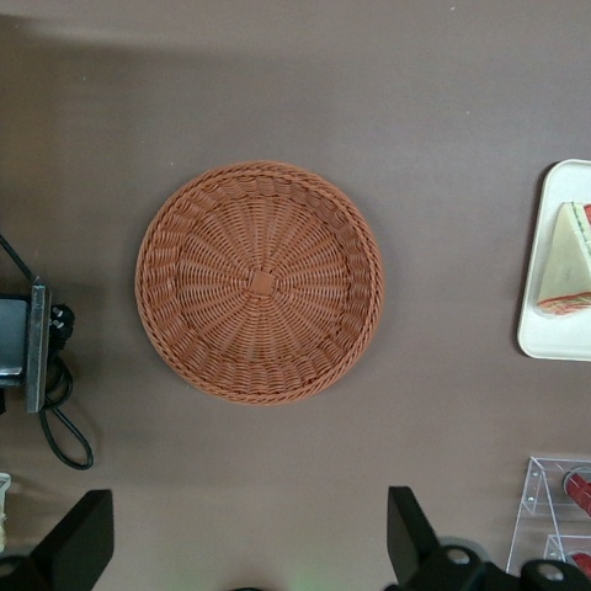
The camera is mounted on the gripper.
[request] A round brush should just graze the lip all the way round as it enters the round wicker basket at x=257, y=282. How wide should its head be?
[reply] 27.4 cm
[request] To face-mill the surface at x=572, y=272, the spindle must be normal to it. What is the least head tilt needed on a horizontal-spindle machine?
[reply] 2°
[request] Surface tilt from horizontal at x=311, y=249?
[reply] 1°
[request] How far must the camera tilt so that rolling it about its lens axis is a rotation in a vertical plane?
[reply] 79°
